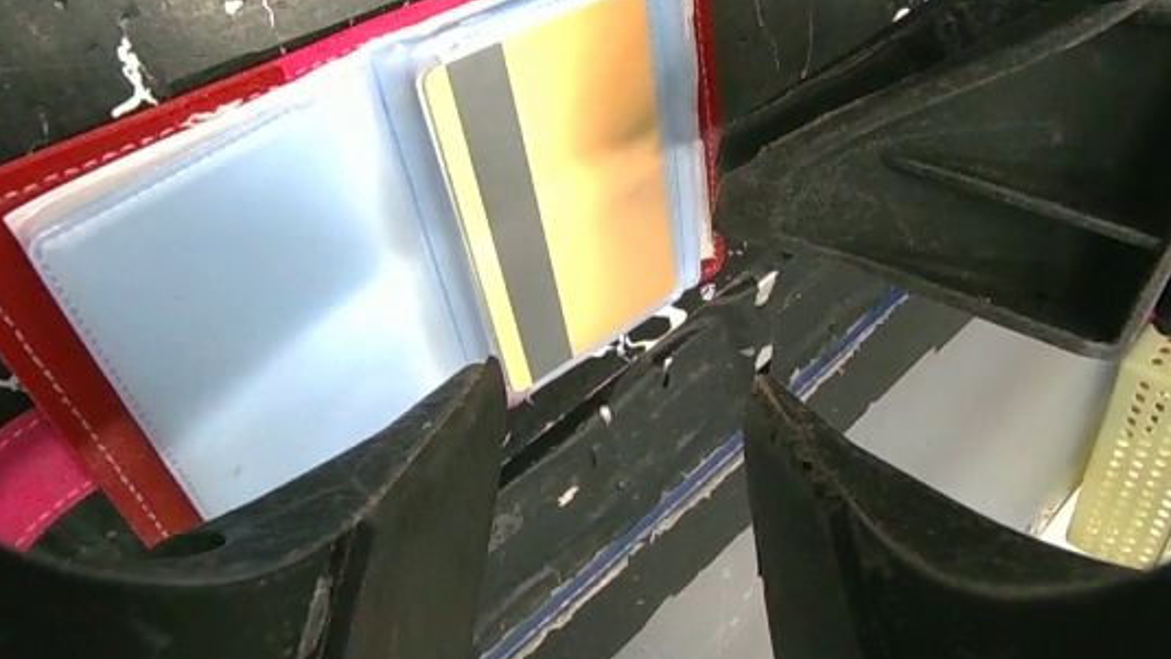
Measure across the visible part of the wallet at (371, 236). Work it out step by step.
Physical span ≈ 15.9 cm
Edge pixels: (19, 374), (717, 103)
Span in pixels = sqrt((717 - 19)^2 + (374 - 103)^2) = 749 px
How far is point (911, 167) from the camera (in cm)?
16.3
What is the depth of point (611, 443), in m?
0.270
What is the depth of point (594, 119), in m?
0.191
